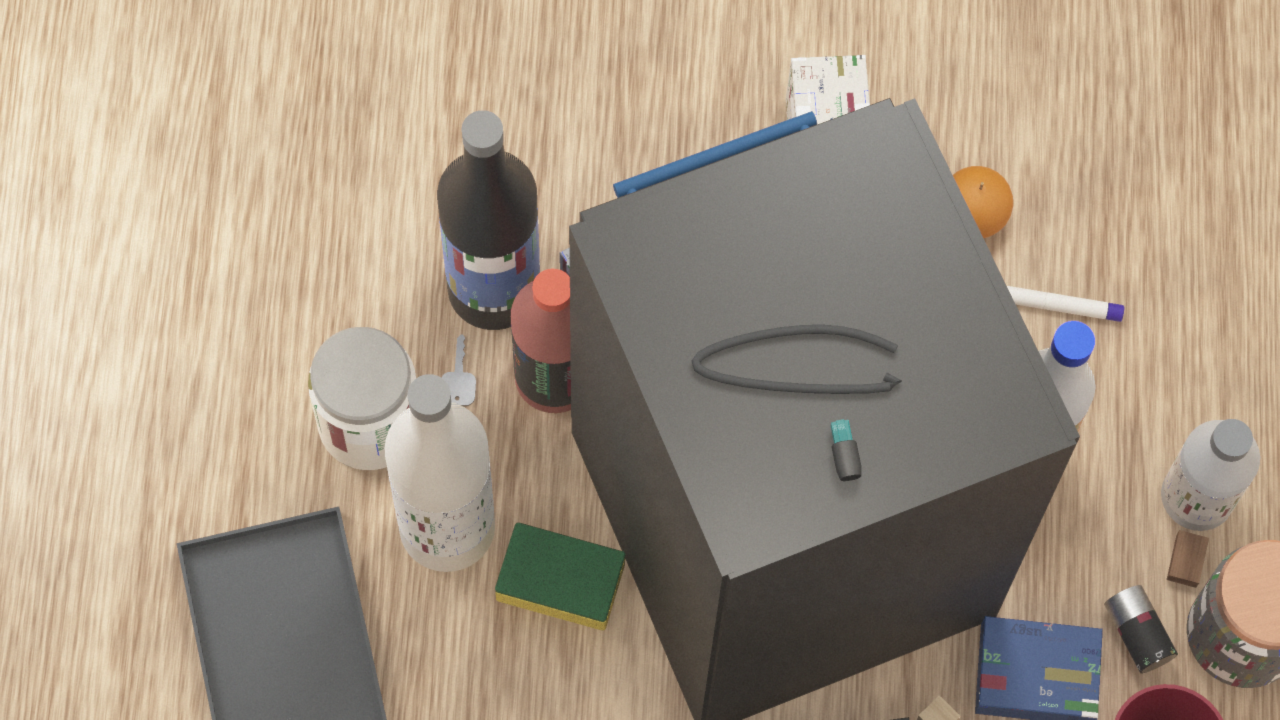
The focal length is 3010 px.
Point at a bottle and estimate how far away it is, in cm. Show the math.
Location: (487, 225)
Edges: (440, 223), (537, 216)
Apparent span = sqrt((537 - 440)**2 + (223 - 216)**2) = 97 px
Actual span ~ 7.3 cm
Distance from the camera = focal length * actual span / apparent span = 3010 * 7.3 / 97 = 226.5 cm
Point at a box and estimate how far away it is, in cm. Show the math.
Location: (1038, 670)
Edges: (978, 665), (1099, 674)
Apparent span = sqrt((1099 - 978)**2 + (674 - 665)**2) = 121 px
Actual span ~ 9.4 cm
Distance from the camera = focal length * actual span / apparent span = 3010 * 9.4 / 121 = 233.8 cm
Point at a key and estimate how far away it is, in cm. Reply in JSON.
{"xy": [461, 379], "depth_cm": 242.3}
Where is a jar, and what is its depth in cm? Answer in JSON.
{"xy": [359, 393], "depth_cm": 229.6}
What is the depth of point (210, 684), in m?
2.329
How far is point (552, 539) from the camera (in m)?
2.346
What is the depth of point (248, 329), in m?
2.438
